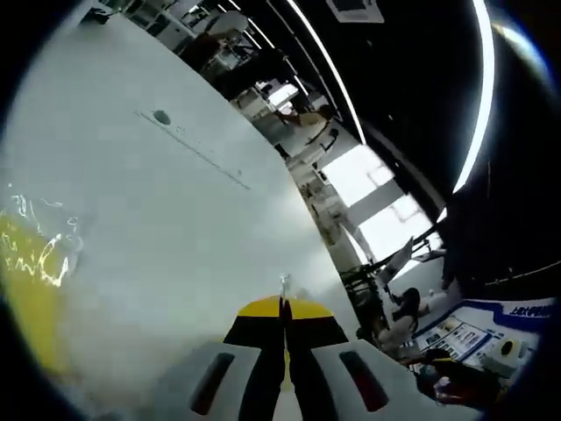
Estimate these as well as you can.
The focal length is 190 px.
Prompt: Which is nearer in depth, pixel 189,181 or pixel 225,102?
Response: Pixel 189,181.

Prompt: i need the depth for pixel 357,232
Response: About 4.54 m.

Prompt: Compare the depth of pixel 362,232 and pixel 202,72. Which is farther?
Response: Pixel 362,232.

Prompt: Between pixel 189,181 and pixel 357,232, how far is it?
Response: They're about 4.79 m apart.

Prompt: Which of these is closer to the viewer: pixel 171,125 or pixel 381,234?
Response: Pixel 171,125 is the nearer one.

